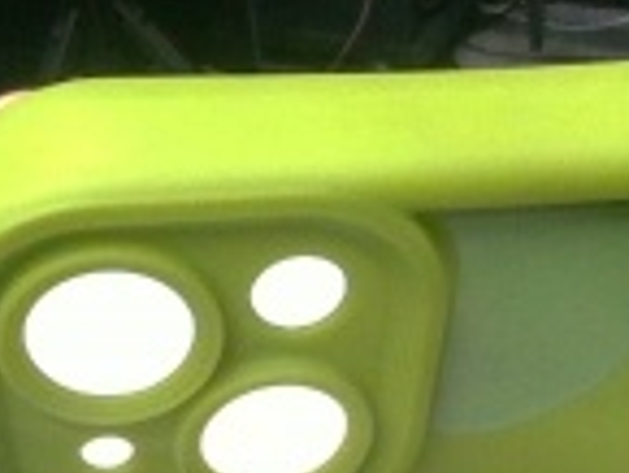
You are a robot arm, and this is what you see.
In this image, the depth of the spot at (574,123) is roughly 0.071 m.
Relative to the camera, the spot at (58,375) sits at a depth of 0.072 m.
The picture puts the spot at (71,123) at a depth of 0.070 m.
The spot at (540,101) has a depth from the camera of 0.073 m.
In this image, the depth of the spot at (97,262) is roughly 0.068 m.
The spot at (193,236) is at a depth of 0.069 m.
